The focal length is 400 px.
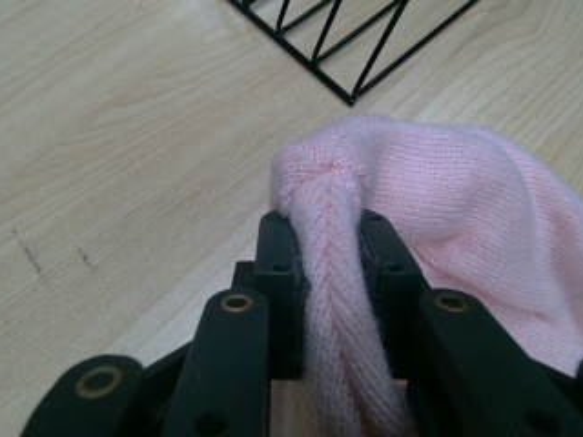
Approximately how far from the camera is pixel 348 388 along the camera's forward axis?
75 millimetres

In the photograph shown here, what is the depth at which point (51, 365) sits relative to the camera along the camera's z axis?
176 millimetres

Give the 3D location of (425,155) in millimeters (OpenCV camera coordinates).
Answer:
(46, -22, 138)

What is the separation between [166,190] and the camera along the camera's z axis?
0.205 meters

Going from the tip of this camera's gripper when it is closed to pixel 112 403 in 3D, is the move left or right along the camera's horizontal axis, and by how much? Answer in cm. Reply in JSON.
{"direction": "left", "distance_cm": 3.1}

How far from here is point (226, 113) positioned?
22.1 centimetres

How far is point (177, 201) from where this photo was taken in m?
0.203

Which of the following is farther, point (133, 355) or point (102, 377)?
point (133, 355)

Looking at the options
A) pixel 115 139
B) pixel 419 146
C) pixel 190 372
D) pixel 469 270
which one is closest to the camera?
pixel 190 372

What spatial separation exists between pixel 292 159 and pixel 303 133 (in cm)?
11.4

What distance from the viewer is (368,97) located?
0.226 metres

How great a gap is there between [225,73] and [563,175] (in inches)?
7.61

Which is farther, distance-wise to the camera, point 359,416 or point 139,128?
point 139,128

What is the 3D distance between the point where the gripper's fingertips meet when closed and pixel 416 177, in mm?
47

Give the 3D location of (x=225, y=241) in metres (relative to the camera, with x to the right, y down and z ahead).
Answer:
(-0.033, 0.011, 0.197)

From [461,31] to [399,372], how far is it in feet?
0.761

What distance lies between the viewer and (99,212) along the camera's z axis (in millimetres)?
200

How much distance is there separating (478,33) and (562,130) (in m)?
0.076

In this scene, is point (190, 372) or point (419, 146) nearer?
point (190, 372)

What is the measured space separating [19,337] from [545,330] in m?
0.237

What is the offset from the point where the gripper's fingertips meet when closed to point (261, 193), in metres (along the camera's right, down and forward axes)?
(-0.022, -0.020, 0.092)

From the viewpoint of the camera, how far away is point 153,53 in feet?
0.768

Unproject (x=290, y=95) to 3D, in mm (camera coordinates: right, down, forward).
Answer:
(-1, -70, 225)

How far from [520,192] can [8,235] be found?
9.34 inches

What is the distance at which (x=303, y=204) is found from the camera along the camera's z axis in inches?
3.83

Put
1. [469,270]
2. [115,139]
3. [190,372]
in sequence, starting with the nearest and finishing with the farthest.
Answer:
[190,372] → [469,270] → [115,139]

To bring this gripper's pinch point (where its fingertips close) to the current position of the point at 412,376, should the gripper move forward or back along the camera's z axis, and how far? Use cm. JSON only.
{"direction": "back", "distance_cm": 3.7}
